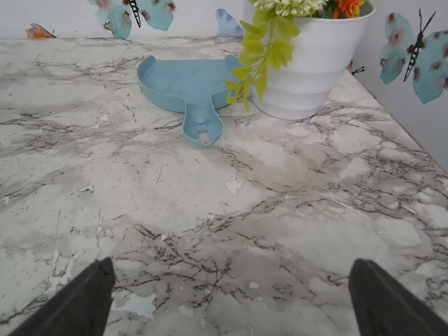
### For this frame, decide whether the end effector is aligned with the blue dustpan at x=184, y=85 to within 4 cm. True or false?
False

### would 11 cm of forward travel leave the gripper short of the blue dustpan at x=184, y=85
True or false?
True

